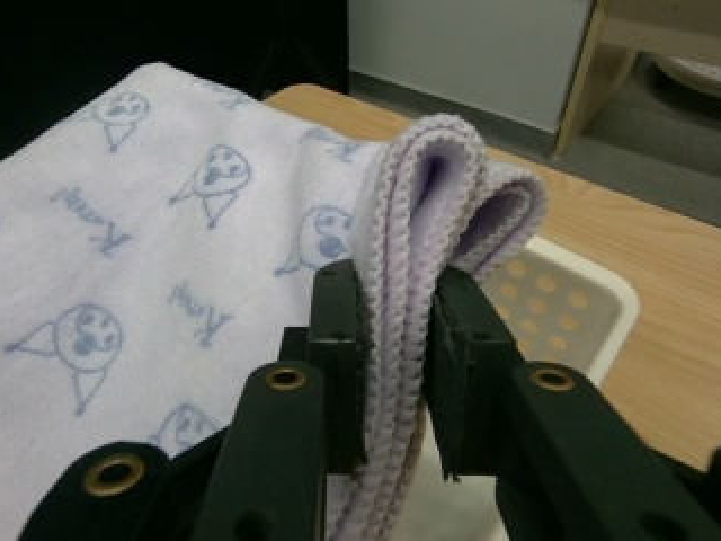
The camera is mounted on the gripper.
Input: Give the depth of point column 125, row 107 relative to the camera. [mm] No need to be exact. Say it as you would aloud.
Output: one hundred sixty-five millimetres
Input: What's the distance from my viewpoint to the towel at column 95, row 291? [mm] No need to be exact. Say it as you would aloud.
Output: one hundred twenty-six millimetres
Input: how far between the towel at column 95, row 291 and point column 512, row 61
[mm] No need to be exact. Say it as you would aloud.
Output: one thousand three hundred sixty-four millimetres
Input: Please identify which of point column 580, row 161 and point column 228, row 334 is nearest the camera.
Output: point column 228, row 334
Input: Depth check: which is nearer the camera, point column 381, row 415 or point column 199, row 98?
Output: point column 381, row 415
Input: Along the viewing direction, how far away is point column 512, row 61? [mm] No need to be exact. Say it as you would aloud.
Output: one thousand two hundred eighty-five millimetres
Input: Guess how far point column 485, row 379 is from the lens. [mm] No need to be exact. Say it as you would aloud.
Output: seventy-four millimetres
Input: Based on this photo, what's the distance between point column 199, row 98 and point column 228, row 334? [mm] No need to be exact. Say it as you would aloud.
Output: ninety-five millimetres
